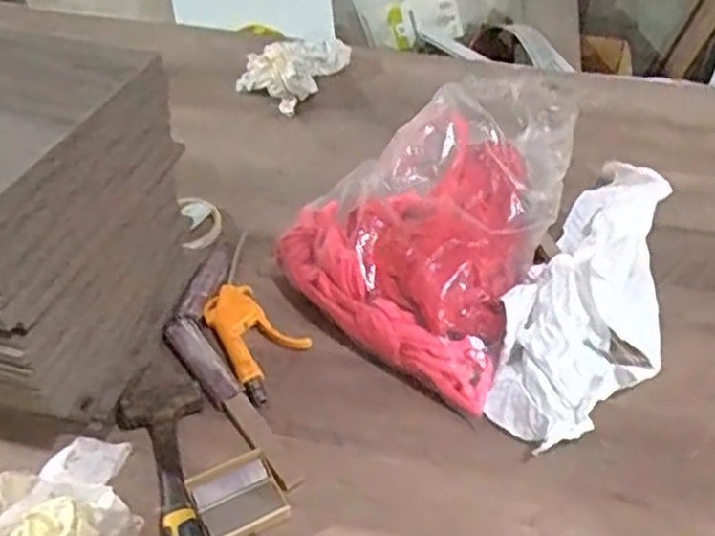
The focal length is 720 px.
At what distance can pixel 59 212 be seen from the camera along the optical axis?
0.497 metres

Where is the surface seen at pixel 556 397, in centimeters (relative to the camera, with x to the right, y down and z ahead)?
(18.4, 11.9, 66.8)

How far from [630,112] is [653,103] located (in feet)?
0.109

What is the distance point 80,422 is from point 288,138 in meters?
0.491

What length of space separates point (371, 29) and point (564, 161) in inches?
79.39

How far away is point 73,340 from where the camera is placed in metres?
0.569

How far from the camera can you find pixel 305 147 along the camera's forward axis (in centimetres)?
98.1

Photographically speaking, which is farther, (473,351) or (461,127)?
(461,127)

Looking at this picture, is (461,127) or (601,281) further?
(461,127)

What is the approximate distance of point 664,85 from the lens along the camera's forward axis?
1.055 meters

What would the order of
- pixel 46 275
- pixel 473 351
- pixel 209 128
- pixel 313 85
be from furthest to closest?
pixel 313 85
pixel 209 128
pixel 473 351
pixel 46 275

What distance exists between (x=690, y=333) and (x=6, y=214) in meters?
0.639

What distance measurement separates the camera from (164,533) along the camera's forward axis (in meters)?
0.579

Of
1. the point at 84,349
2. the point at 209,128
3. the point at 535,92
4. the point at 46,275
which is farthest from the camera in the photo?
the point at 209,128

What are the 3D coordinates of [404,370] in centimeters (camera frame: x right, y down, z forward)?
(4.6, 10.0, 70.5)

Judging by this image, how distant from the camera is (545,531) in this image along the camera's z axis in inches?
23.67

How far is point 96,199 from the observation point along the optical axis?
53.0cm

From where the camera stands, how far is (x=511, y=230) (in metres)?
0.726

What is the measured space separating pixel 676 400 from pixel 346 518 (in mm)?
331

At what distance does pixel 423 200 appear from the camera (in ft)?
2.520

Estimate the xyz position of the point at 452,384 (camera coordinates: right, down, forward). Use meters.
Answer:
(0.090, 0.109, 0.681)

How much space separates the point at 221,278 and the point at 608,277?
0.408 meters

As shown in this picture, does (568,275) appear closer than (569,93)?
Yes
